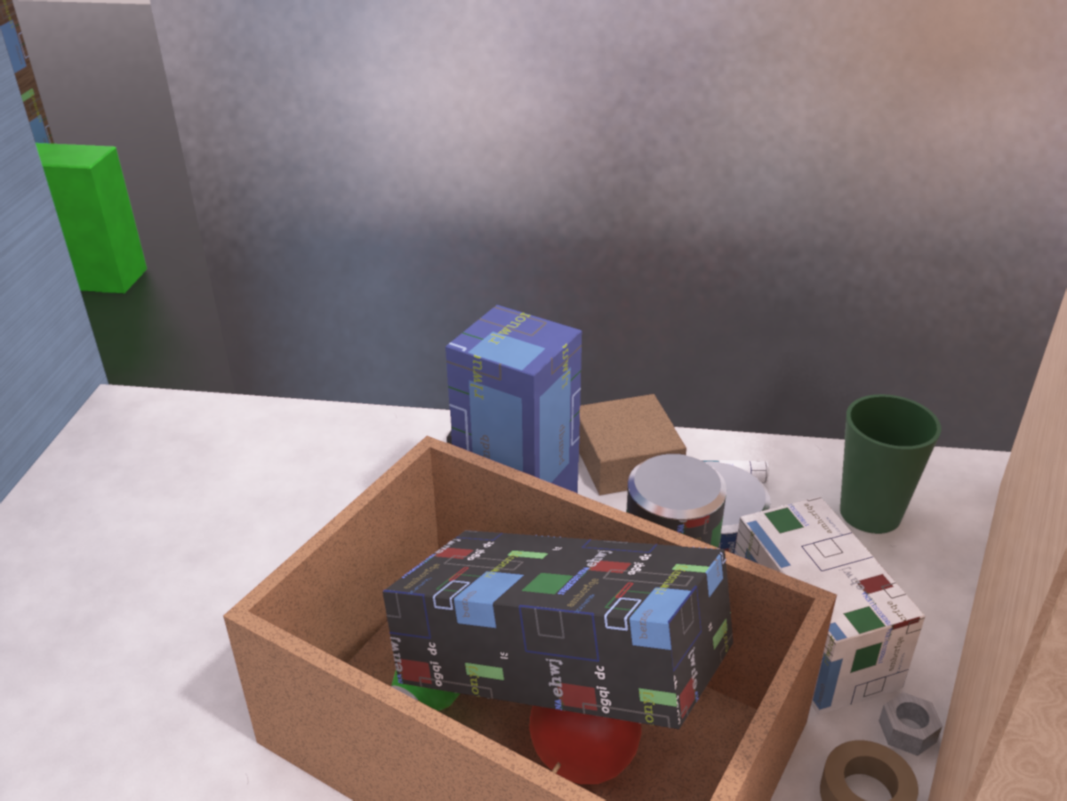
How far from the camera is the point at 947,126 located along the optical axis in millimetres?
1043

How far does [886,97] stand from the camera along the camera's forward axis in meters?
1.034

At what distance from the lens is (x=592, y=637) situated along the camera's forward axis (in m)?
0.536

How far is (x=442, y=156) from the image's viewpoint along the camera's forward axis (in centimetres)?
113.5

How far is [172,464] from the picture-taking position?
89.7 centimetres

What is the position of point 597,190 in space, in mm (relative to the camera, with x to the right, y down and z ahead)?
(72, -233, 1134)

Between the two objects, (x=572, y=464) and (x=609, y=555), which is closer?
(x=609, y=555)

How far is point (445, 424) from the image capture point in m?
0.942

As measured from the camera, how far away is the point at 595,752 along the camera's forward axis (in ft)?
1.953

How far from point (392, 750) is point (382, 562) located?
0.556 ft

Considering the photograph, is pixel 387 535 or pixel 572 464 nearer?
pixel 387 535

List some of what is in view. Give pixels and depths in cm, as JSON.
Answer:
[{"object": "nut", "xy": [915, 714], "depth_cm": 67.0}]

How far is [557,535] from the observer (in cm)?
69.6

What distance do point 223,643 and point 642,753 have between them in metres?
0.306

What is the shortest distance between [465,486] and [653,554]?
0.174 m

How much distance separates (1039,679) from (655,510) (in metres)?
0.312

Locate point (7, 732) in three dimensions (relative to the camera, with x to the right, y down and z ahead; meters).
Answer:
(-0.346, 0.218, 0.672)

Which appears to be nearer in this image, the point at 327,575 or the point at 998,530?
the point at 327,575
